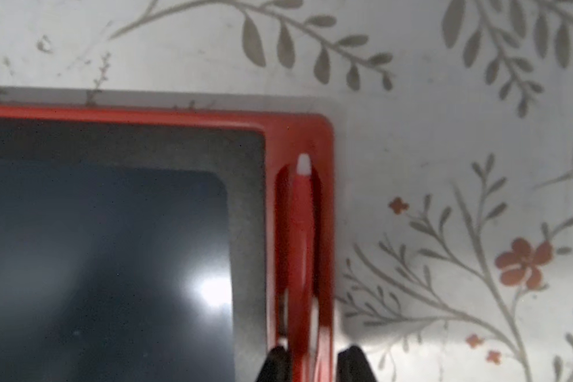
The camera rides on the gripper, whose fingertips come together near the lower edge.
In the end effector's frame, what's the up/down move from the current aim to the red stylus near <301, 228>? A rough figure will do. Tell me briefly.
Estimate: 3 cm up.
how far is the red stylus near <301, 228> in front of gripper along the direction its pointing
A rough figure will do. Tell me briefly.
Looks like 1 cm.
